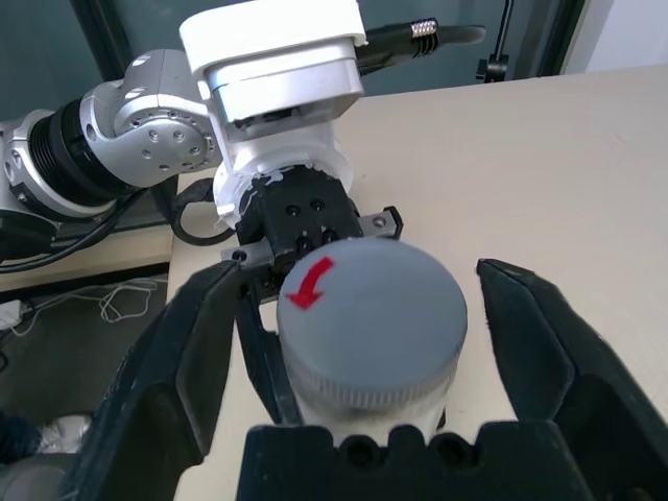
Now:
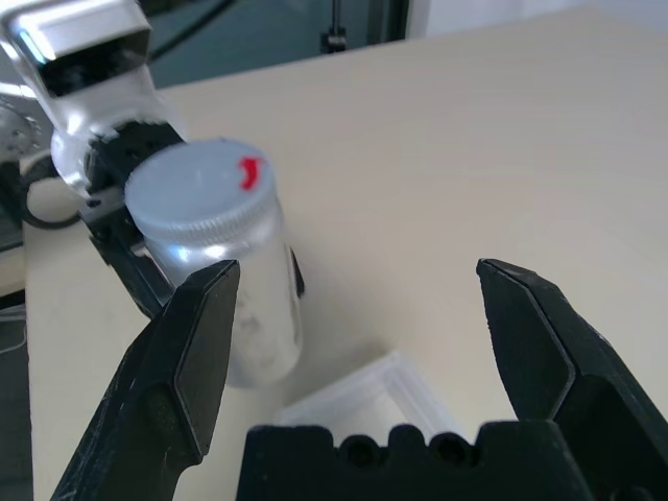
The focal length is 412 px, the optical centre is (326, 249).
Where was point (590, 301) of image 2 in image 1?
out of view
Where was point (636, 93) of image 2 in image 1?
out of view
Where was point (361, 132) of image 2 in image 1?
[514, 172]
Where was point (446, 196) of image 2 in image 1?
[614, 266]
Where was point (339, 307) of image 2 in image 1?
[470, 378]
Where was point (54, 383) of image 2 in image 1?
hidden
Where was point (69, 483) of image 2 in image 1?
on the gripper
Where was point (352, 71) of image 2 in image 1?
[508, 102]
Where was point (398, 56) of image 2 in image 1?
[564, 90]
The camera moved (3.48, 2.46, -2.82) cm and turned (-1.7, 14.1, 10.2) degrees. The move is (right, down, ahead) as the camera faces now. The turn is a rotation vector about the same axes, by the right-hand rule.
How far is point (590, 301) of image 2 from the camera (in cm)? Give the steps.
Same point in image 1: out of view, so can't triangulate
Depth ≈ 37.1 cm
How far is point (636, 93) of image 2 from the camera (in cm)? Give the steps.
Same point in image 1: out of view, so can't triangulate
Depth ≈ 68.1 cm
